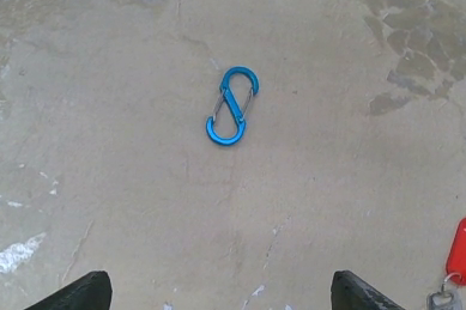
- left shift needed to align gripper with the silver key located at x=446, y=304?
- No.
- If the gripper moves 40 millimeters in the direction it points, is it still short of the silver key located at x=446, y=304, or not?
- Yes.
